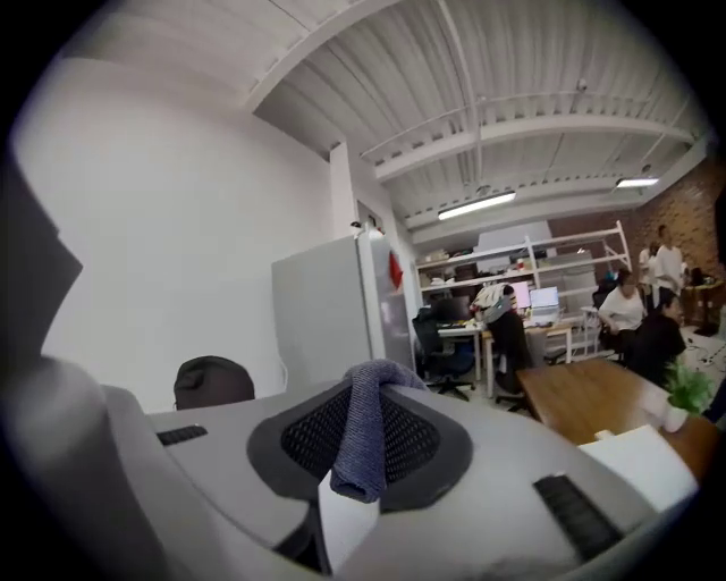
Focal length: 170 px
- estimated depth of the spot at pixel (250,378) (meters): 0.454
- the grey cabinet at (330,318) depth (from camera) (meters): 0.650
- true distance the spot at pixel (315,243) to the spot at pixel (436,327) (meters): 1.884
